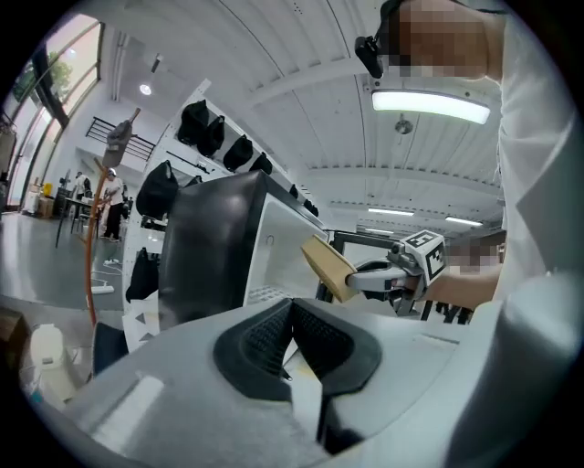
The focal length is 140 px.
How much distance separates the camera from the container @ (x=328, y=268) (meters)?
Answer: 0.254 meters
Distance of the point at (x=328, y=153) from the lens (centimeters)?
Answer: 230.6 centimeters
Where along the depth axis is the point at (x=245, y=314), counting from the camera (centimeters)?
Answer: 7.3 centimeters
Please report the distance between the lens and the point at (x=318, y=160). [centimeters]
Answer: 260.0 centimeters
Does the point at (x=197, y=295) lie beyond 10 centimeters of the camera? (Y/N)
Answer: Y
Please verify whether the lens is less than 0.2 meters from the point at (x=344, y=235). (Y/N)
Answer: N
